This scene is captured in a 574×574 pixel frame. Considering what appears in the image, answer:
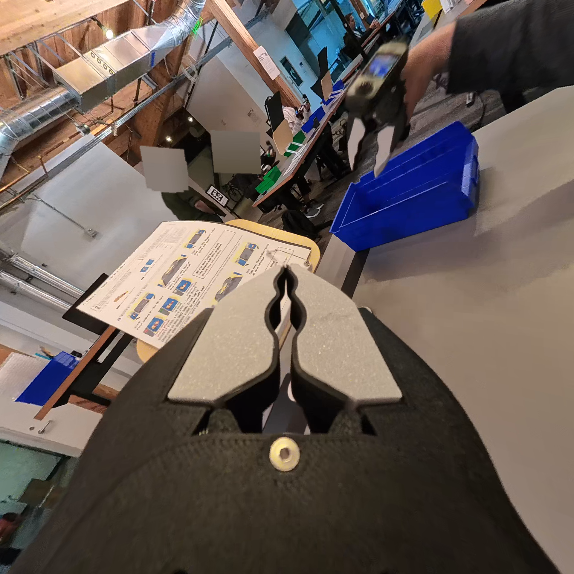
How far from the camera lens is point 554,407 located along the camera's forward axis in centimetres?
24.8

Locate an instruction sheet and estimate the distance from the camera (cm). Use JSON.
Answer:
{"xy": [174, 279], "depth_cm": 47.5}

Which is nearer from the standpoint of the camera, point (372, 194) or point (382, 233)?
point (382, 233)

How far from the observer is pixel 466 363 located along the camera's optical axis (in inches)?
12.89

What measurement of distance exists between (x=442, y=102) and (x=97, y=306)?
3379 millimetres

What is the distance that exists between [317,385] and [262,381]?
0.016 metres

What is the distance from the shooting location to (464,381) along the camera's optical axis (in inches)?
12.44

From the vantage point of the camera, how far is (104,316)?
18.40 inches

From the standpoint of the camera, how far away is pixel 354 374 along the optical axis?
6.9cm

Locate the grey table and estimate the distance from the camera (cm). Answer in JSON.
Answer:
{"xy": [497, 310], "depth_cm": 33.8}

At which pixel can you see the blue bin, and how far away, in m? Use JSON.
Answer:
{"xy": [413, 207], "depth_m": 0.483}

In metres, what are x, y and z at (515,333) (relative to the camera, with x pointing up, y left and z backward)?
(-0.059, -0.292, -0.308)

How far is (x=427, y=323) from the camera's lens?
40.0cm

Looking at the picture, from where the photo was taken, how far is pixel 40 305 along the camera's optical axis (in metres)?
3.240

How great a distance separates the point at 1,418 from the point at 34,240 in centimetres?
223.5

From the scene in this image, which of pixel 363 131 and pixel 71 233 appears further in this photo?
pixel 71 233

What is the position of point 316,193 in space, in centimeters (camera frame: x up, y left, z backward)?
(140.3, -44.8, -362.7)

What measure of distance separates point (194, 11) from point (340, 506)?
501.2cm

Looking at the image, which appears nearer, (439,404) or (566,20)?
(439,404)

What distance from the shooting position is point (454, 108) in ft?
7.270
